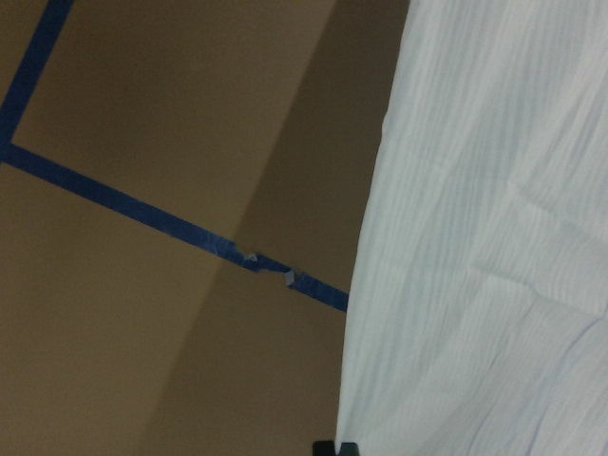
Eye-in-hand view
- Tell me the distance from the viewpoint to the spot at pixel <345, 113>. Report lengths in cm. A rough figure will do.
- 24 centimeters
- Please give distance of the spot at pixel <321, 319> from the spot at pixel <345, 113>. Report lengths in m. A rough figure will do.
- 0.12 meters
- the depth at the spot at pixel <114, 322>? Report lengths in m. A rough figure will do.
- 0.24 meters
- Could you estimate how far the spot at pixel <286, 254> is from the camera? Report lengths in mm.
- 244 millimeters
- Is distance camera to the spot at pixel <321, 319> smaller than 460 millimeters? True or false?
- true
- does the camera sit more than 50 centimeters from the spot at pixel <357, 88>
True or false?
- false
